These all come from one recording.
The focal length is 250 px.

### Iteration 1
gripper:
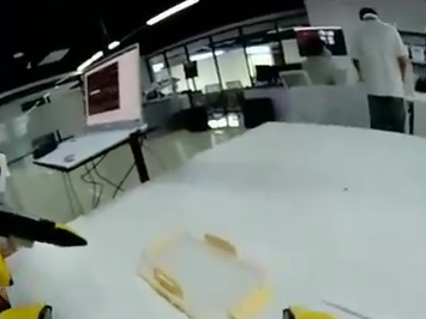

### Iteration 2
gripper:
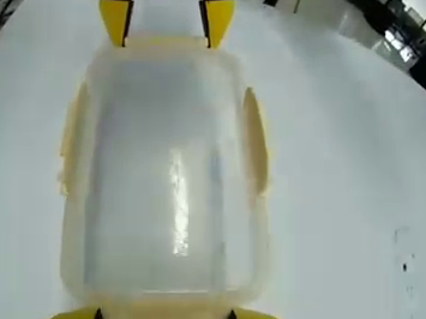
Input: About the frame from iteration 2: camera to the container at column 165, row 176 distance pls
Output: 16 cm
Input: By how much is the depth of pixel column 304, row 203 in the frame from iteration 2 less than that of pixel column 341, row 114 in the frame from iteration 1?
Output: 102 cm
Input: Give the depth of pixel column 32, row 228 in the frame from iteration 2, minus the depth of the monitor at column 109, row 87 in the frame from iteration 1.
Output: -60 cm
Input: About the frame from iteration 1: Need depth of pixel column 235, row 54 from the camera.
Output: 536 cm
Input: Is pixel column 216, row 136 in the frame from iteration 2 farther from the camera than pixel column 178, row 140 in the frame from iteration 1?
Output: no
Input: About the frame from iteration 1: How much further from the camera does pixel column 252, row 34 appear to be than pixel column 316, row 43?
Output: 249 cm
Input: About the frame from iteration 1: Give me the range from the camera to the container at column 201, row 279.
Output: 31 cm
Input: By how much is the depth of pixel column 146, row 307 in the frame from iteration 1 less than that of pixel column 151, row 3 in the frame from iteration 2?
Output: 8 cm
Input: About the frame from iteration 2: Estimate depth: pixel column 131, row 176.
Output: 15 cm
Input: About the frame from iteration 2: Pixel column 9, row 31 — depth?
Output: 26 cm
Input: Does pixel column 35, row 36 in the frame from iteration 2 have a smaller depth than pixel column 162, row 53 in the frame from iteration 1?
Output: yes
